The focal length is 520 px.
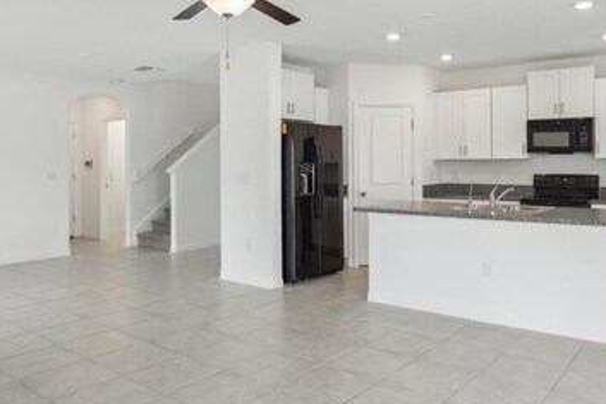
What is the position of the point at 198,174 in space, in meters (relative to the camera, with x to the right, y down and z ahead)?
(-1.62, -0.45, 8.41)

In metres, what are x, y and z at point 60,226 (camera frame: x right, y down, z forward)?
(-3.40, 0.32, 7.83)

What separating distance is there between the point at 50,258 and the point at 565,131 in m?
6.90

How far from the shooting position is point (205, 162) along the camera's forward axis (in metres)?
8.52

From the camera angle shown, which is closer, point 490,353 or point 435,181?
point 490,353

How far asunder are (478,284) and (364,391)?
1678 mm

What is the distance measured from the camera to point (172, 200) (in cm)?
797

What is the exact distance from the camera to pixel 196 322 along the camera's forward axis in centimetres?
449

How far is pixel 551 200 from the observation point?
5792 millimetres

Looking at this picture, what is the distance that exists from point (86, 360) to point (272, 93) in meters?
2.97

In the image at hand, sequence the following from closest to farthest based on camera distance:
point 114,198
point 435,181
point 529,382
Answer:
point 529,382 → point 435,181 → point 114,198

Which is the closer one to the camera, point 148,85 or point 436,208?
point 436,208

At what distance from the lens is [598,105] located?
5.44 metres

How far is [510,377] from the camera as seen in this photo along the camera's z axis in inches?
123

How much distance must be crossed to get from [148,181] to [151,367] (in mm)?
5689

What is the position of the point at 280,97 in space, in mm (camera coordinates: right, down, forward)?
(-223, -1133, 5595)

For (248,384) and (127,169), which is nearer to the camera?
(248,384)

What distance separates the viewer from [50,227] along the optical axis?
25.3ft

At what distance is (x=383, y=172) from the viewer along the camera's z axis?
253 inches

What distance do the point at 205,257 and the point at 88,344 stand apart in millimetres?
3588

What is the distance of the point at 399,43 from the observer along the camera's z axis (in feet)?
17.3

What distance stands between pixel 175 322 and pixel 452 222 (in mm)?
2460

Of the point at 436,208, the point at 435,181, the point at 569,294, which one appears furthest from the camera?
the point at 435,181
